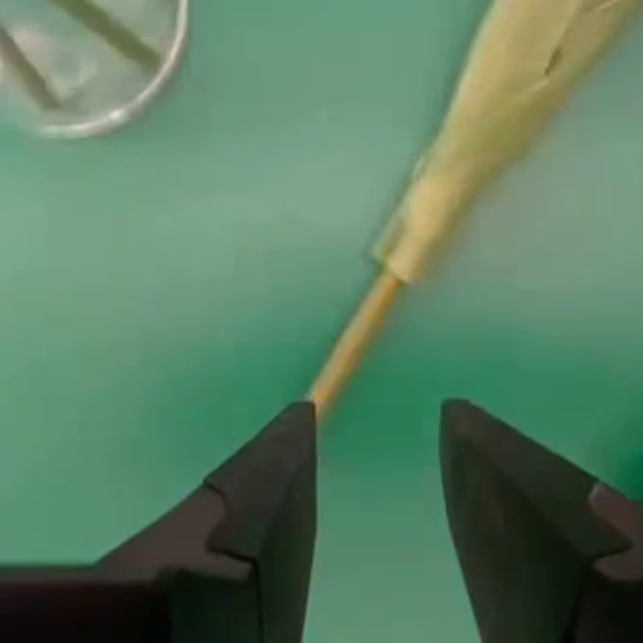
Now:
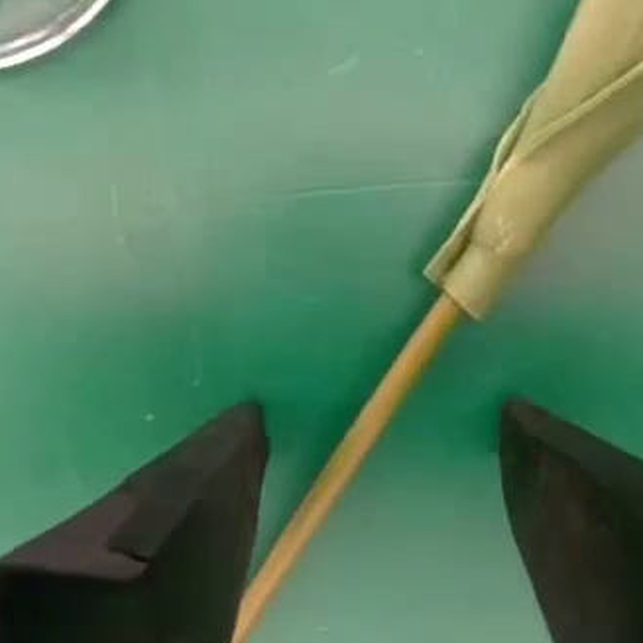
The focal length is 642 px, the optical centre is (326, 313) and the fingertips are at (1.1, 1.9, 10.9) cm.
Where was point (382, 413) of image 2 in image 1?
[338, 370]
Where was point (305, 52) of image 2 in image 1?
[294, 118]
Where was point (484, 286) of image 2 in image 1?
[413, 259]
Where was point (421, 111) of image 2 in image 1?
[367, 155]
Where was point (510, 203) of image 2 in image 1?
[428, 201]
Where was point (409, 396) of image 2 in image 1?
[362, 354]
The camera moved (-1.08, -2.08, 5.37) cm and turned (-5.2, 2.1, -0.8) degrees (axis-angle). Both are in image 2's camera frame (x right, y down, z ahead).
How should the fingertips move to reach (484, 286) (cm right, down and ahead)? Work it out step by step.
Match in image 1: (413, 259)
Lens distortion: small
Without the rotation = (413, 259) rotated by (5.2, -2.1, 0.8) degrees = (391, 201)
Parallax in x = 391 - 484 = -93 px
Pixels from centre = 391 - 326 = 65 px
Depth = (focal length * move right - pixels from centre * move ahead) / parallax = (642 * (-1.08) - 65 * 5.37) / (-93) = (-693.36 - 349.05) / (-93) = -1042.41 / (-93) = 11.2 cm
Right of the camera = (x - centre x) * depth / focal length = (484 - 326) * 11.2 / 642 = 2.8 cm
Down from the camera = (y - centre y) * depth / focal length = (286 - 313) * 11.2 / 642 = -0.5 cm
From the fingertips = (right, down, depth) - fingertips = (2.8, -0.5, 11.2) - (1.1, 1.9, 10.9) = (1.7, -2.4, 0.3) cm
Is that point where the fingertips would close? no
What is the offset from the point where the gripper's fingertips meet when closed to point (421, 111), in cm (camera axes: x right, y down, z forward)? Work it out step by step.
Match in image 1: (367, 155)
Lens distortion: small
Without the rotation = (367, 155) rotated by (5.2, -2.1, 0.8) degrees = (347, 92)
Parallax in x = 347 - 421 = -74 px
Pixels from centre = 347 - 326 = 21 px
Depth = (focal length * move right - pixels from centre * move ahead) / parallax = (642 * (-1.08) - 21 * 5.37) / (-74) = (-693.36 - 112.77) / (-74) = -806.13 / (-74) = 10.9 cm
Right of the camera = (x - centre x) * depth / focal length = (421 - 326) * 10.9 / 642 = 1.6 cm
Down from the camera = (y - centre y) * depth / focal length = (111 - 313) * 10.9 / 642 = -3.4 cm
From the fingertips = (right, down, depth) - fingertips = (1.6, -3.4, 10.9) - (1.1, 1.9, 10.9) = (0.5, -5.3, 0.0) cm
Is that point where the fingertips would close? no
